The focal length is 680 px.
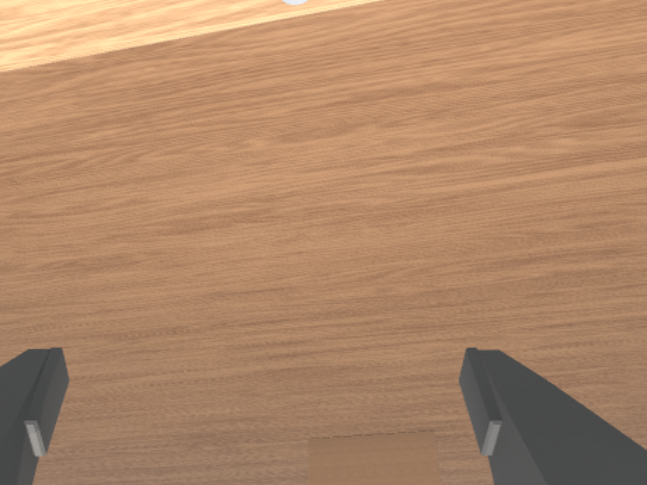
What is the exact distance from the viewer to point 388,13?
128.1cm

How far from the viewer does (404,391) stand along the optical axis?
2.505 meters

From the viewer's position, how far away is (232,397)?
253.9cm

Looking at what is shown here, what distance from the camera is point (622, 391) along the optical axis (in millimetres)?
2508

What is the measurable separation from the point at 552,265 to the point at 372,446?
120.7 cm

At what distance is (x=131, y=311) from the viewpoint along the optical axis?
207.9cm

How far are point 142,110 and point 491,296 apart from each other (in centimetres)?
114.1

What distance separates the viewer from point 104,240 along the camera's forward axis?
180.3 centimetres

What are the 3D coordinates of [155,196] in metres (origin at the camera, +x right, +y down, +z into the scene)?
(-0.418, -0.113, 1.670)

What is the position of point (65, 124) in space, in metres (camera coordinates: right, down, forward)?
(-0.573, -0.263, 1.477)

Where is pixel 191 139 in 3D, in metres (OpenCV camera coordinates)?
(-0.298, -0.233, 1.522)

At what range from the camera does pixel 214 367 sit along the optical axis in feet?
7.748

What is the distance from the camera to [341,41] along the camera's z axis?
52.23 inches

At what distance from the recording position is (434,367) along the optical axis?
7.765 ft
